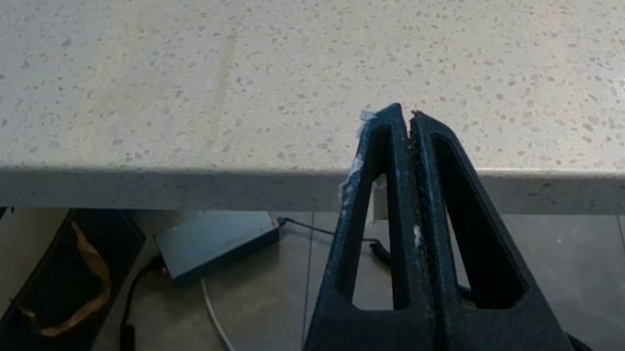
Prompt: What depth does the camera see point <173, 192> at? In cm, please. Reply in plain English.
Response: Point <173, 192> has a depth from the camera of 28.1 cm.

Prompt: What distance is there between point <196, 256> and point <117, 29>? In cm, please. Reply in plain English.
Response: Measured point to point, point <196, 256> and point <117, 29> are 86.3 cm apart.

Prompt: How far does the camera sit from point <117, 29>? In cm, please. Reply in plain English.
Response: From the viewpoint of this photo, point <117, 29> is 31.0 cm away.

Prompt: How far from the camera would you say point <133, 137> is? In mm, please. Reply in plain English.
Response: From the lens, point <133, 137> is about 277 mm away.

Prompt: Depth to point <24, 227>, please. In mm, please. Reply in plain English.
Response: Measured from the camera, point <24, 227> is 968 mm away.

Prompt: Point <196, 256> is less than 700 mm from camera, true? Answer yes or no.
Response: no

